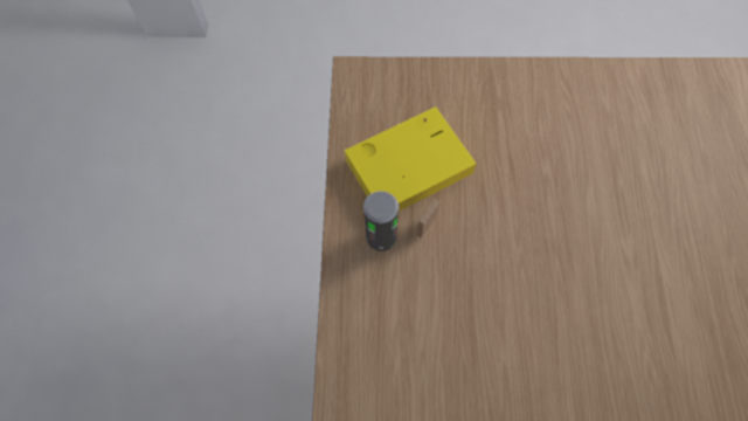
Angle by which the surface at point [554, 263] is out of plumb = 90°
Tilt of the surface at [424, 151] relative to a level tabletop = 0°
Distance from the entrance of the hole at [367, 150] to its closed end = 6 mm
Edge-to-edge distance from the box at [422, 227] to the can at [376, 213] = 34 mm
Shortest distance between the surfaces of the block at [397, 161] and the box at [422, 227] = 32 mm
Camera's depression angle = 66°
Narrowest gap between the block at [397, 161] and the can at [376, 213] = 6 mm
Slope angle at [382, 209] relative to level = 0°
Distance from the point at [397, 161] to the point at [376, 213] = 175 mm
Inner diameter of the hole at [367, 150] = 31 mm
